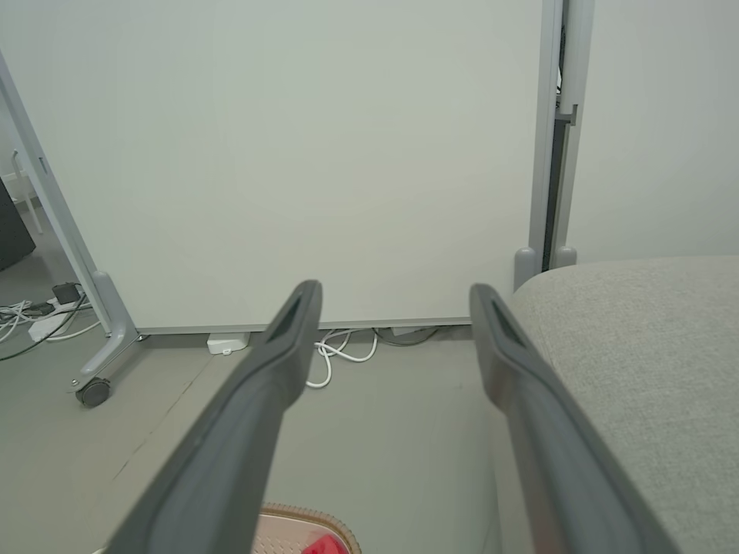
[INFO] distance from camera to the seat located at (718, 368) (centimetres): 24.4
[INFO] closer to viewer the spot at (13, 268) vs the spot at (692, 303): spot at (692, 303)
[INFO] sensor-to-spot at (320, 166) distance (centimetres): 70.8
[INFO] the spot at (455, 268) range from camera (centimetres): 76.7
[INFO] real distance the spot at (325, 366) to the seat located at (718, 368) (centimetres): 72.7
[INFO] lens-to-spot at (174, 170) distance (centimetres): 75.8
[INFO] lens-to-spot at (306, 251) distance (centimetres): 80.0
